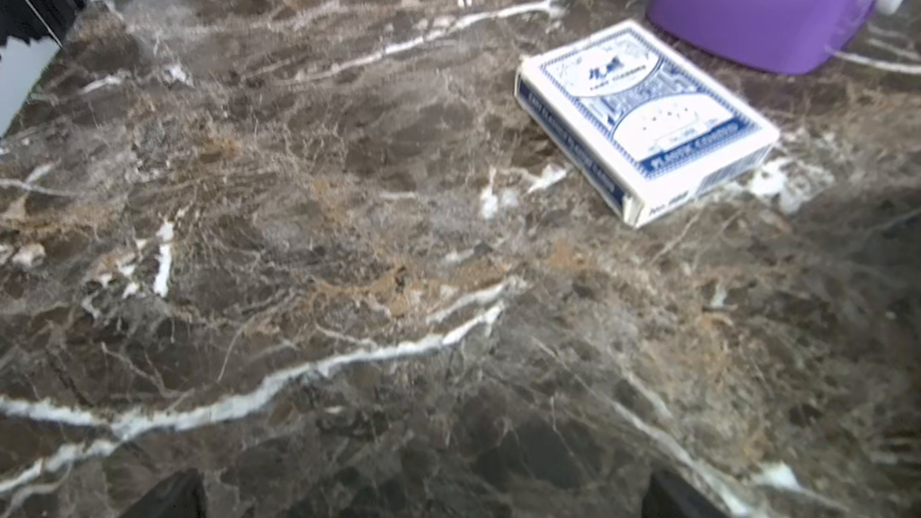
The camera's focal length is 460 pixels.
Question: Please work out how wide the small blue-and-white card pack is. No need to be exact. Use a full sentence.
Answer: To grasp the small blue-and-white card pack, the gripper must open about 90 millimeters.

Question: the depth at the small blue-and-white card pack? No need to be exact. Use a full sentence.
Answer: The small blue-and-white card pack sits 189 millimeters from the camera.

